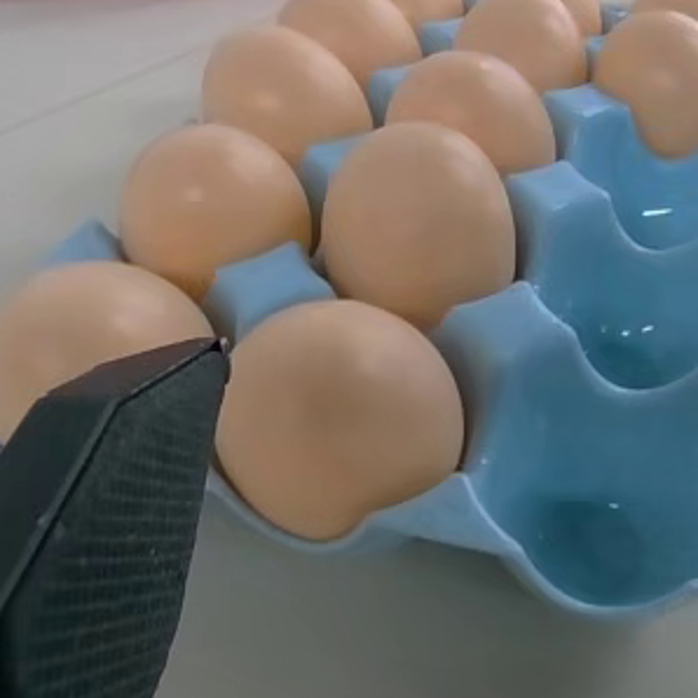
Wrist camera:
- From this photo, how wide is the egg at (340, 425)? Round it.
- 4 centimeters
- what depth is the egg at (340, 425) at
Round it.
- 13 centimeters
